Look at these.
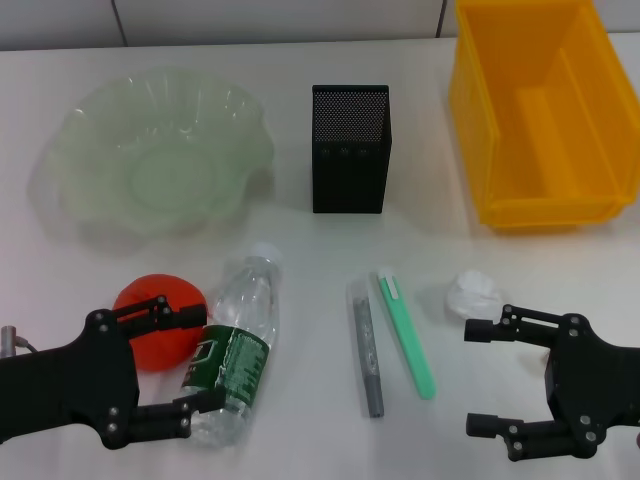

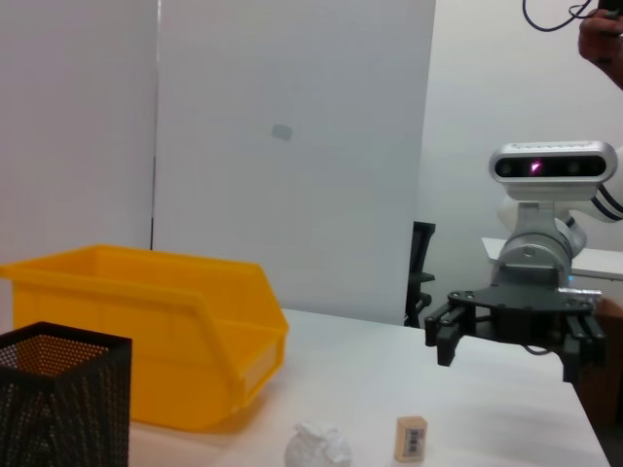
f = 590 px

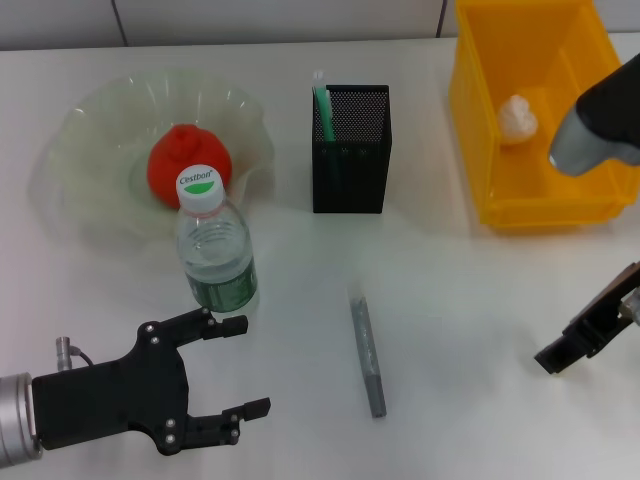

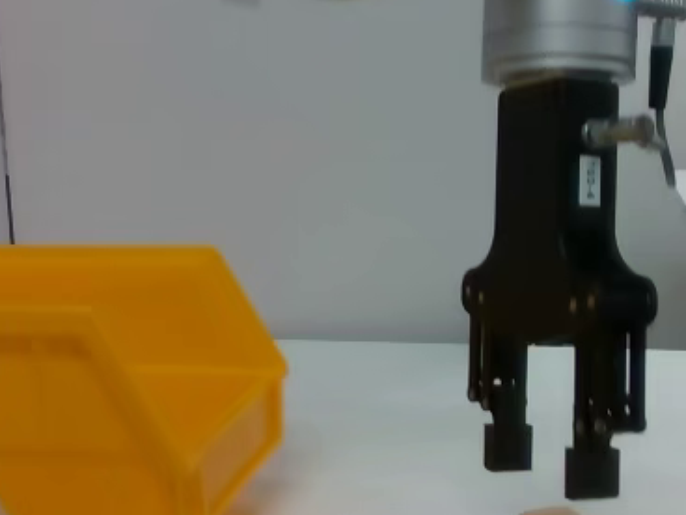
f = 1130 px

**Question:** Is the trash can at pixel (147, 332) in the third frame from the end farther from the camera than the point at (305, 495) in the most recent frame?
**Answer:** no

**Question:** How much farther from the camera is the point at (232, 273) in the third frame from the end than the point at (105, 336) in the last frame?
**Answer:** 156 mm

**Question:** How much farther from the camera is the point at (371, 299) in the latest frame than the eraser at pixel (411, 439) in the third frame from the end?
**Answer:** 395 mm

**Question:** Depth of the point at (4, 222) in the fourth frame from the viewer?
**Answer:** around 875 mm

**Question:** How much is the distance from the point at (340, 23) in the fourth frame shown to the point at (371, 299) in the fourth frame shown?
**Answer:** around 204 mm

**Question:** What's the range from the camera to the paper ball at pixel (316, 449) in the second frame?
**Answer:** around 415 mm

